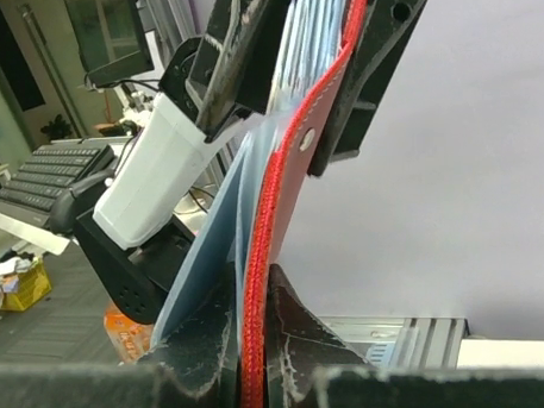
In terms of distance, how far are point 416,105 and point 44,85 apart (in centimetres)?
460.4

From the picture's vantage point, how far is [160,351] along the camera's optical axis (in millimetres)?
83

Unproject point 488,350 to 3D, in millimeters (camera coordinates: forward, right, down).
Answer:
(688, 290, 196)

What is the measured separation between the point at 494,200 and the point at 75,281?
324.0 centimetres

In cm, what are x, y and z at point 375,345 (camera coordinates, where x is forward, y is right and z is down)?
(76.7, 15.4, 21.2)

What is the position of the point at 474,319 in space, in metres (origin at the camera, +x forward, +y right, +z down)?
(0.752, 0.295, 0.169)

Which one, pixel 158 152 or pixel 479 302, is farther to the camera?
pixel 479 302

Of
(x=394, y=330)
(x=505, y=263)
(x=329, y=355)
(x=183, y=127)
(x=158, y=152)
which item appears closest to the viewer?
(x=329, y=355)

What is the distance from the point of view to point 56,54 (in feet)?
14.568

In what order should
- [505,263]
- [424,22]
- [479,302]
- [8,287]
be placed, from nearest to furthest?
1. [424,22]
2. [505,263]
3. [479,302]
4. [8,287]

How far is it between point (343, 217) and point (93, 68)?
1.468 feet

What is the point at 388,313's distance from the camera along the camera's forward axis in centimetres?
81.7

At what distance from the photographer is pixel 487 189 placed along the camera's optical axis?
2.149 ft

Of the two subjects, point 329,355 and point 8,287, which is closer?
point 329,355

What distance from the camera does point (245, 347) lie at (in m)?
0.086

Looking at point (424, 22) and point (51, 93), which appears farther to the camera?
point (51, 93)

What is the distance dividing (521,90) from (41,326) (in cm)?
299.7

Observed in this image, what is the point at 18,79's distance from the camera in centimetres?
453.9

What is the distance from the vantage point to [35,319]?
10.089 ft

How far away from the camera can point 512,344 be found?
683 millimetres

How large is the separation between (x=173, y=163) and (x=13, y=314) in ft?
10.891

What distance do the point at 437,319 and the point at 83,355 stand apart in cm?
216.9

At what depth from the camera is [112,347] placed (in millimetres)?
2479
